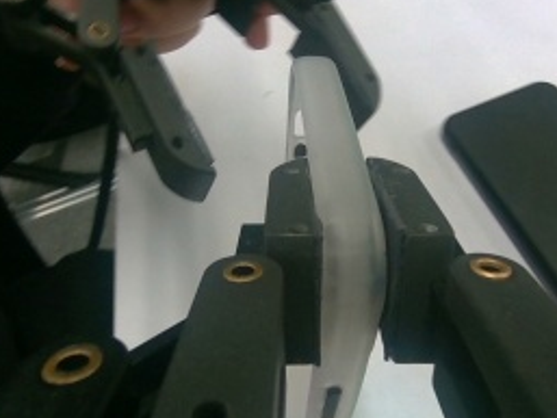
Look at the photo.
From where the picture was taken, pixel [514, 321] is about 5.9 cm away.
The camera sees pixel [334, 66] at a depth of 15.5 cm.
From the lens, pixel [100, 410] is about 5.2 cm away.
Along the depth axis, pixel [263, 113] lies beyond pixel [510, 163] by 10.6 cm.
